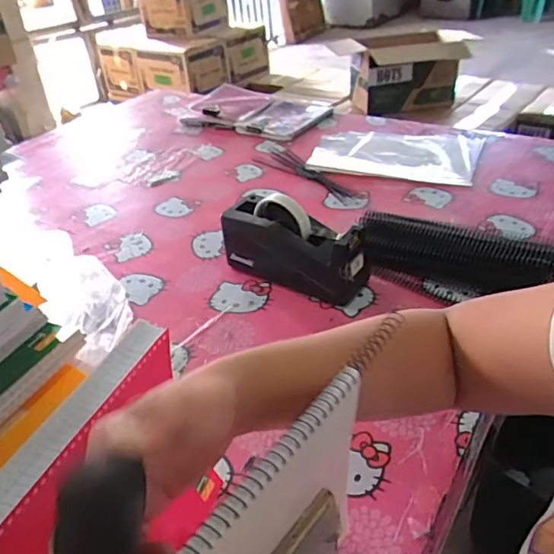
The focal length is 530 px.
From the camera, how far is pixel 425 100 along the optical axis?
2.531 metres

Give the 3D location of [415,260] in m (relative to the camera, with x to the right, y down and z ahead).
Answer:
(0.196, -0.023, 0.747)

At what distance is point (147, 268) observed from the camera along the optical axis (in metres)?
0.810

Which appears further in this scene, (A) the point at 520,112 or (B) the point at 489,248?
(A) the point at 520,112

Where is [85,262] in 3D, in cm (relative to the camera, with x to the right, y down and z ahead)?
(-25.5, -1.9, 70.5)

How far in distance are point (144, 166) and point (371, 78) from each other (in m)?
1.635

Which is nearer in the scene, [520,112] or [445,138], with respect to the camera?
[445,138]

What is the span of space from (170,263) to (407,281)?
355 mm

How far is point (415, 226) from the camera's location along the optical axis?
792mm

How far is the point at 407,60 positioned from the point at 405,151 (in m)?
1.459

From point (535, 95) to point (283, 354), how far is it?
2.683m

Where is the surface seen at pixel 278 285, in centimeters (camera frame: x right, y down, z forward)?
(0.2, 1.2, 75.0)

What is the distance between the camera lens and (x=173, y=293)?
758 millimetres

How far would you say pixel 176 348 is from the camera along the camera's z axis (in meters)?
0.662

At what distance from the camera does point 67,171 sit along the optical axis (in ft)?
3.787

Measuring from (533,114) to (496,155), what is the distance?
1.664 meters

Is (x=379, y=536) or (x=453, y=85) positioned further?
(x=453, y=85)

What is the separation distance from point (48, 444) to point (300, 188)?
0.718 m

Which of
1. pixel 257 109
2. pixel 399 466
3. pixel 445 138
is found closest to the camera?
pixel 399 466

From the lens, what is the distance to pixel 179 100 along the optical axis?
1.503 metres

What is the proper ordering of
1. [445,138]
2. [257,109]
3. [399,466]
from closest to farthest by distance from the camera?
[399,466], [445,138], [257,109]

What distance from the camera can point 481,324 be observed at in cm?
38.7

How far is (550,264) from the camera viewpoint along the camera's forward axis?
27.55 inches
